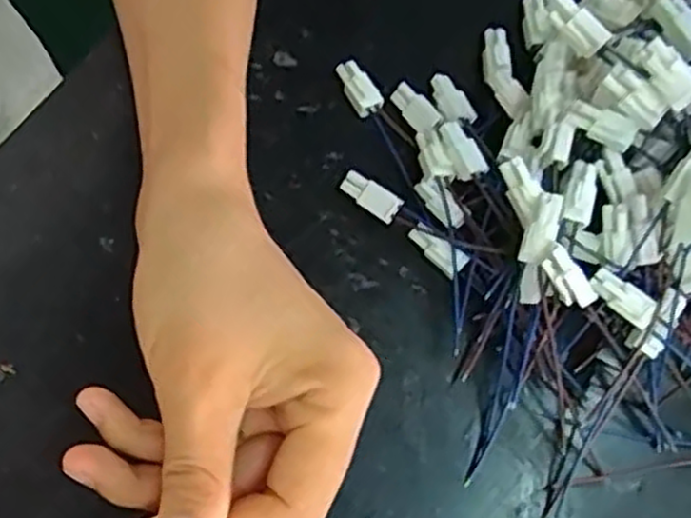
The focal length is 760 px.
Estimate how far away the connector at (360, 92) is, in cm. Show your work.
Opposite edges: (343, 61), (375, 113)
True span ≈ 2.6 cm
Apparent span = √((375 − 343)² + (113 − 61)²) = 61 px
Depth = focal length × true span ÷ apparent span = 760 × 2.6 ÷ 61 = 32.4 cm
